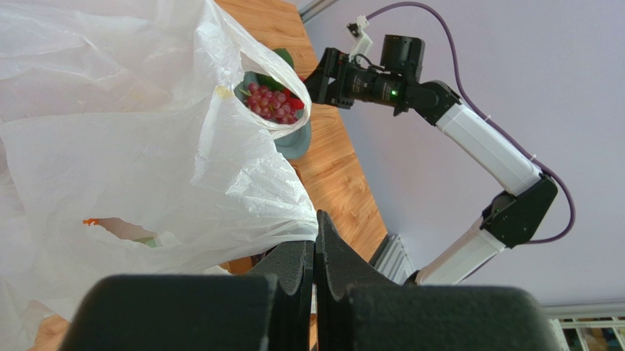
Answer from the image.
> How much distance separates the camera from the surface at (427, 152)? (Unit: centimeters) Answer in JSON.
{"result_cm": 87.3}
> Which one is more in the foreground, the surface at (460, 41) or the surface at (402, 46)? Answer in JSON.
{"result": "surface at (402, 46)"}
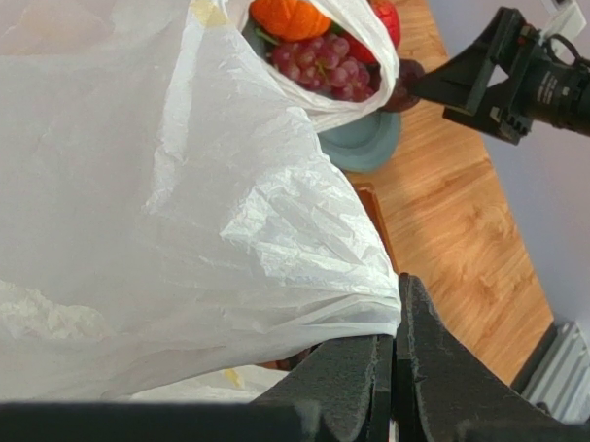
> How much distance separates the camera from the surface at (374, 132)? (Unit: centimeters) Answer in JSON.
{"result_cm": 66.3}
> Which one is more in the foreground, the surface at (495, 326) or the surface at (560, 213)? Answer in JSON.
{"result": "surface at (495, 326)"}
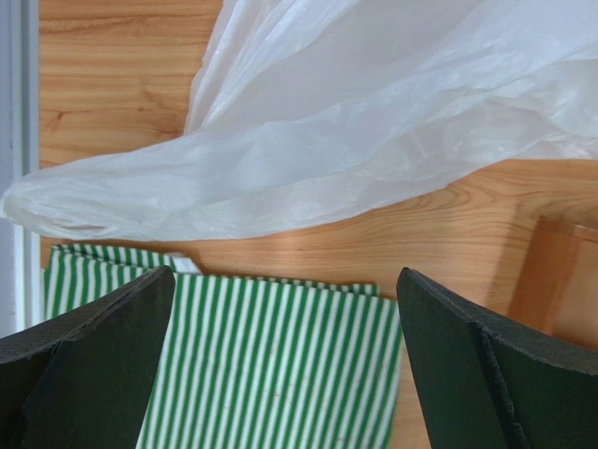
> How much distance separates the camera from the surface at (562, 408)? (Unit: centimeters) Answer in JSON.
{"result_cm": 6.2}
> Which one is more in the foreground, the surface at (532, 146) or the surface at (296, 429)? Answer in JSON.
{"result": "surface at (532, 146)"}
